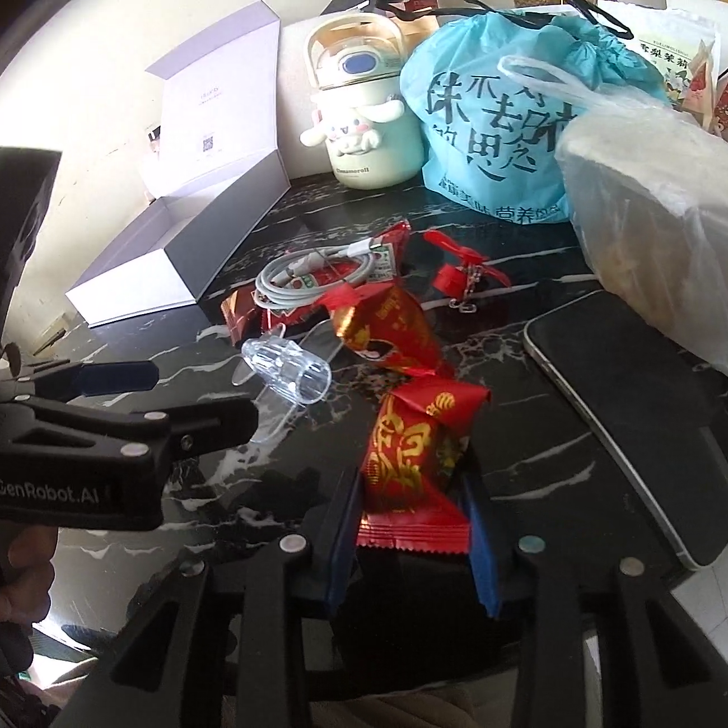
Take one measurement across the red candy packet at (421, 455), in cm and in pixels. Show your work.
Real size ≈ 5.7 cm
Edges: (409, 550), (432, 376)
Size in pixels = √((432 − 409)² + (550 − 376)²) = 176 px
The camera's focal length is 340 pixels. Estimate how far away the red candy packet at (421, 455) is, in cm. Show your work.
Distance = focal length × real size ÷ size in pixels = 340 × 5.7 ÷ 176 = 11.0 cm
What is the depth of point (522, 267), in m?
0.20
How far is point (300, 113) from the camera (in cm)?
30.5
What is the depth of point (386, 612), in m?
0.11
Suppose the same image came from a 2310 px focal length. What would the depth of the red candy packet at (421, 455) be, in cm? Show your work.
Distance = focal length × real size ÷ size in pixels = 2310 × 5.7 ÷ 176 = 74.8 cm
